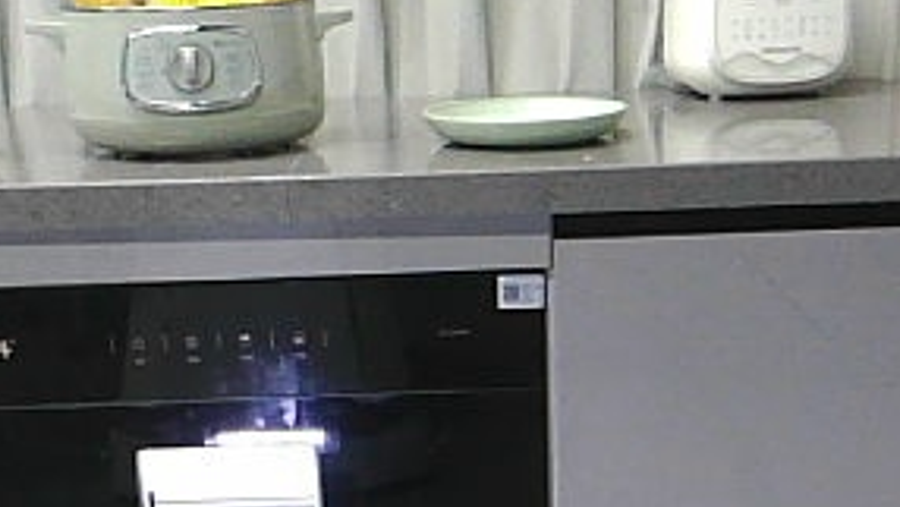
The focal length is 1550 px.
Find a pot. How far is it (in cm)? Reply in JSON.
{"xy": [158, 80], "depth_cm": 137.4}
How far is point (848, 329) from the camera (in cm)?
138.7
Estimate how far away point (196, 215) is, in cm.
133.1
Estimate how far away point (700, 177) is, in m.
1.329
